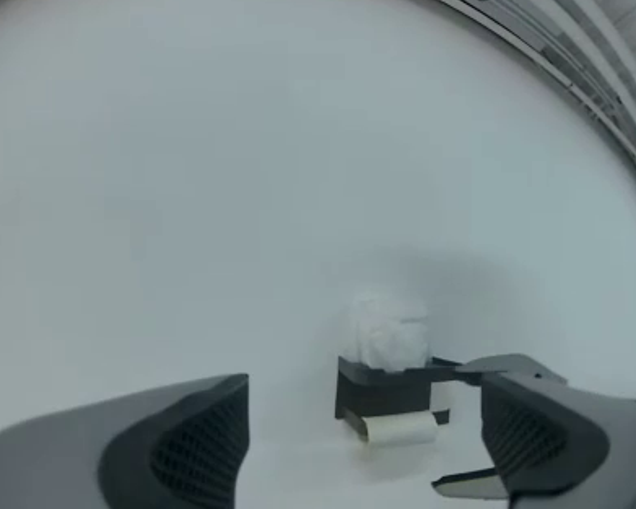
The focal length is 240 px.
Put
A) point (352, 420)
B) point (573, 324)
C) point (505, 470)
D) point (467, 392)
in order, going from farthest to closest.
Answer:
point (573, 324)
point (467, 392)
point (352, 420)
point (505, 470)

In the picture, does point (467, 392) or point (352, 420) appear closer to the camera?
point (352, 420)

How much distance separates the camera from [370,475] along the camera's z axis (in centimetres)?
29.9

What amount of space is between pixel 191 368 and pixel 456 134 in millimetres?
694

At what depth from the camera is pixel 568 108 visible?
2.641 feet

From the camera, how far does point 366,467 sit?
302mm

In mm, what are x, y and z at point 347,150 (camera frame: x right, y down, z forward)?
(49, -189, 422)

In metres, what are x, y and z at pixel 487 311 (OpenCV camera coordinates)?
(0.321, 0.112, 0.392)

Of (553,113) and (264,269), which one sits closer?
(264,269)

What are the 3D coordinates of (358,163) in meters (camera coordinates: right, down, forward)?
(0.069, -0.164, 0.418)

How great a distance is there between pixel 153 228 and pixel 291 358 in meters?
0.273

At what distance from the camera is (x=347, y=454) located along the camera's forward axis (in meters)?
0.305

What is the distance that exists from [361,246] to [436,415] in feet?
0.899

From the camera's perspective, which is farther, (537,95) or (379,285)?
(537,95)

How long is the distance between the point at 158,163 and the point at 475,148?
0.663m

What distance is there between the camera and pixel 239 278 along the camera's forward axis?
34.3cm

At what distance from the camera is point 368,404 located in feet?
0.960

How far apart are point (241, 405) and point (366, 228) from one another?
1.124 feet

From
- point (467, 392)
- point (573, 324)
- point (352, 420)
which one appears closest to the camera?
point (352, 420)

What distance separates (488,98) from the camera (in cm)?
57.7

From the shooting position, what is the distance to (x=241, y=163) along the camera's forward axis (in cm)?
38.3

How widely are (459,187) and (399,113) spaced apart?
0.695 feet

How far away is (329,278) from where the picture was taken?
0.362 metres
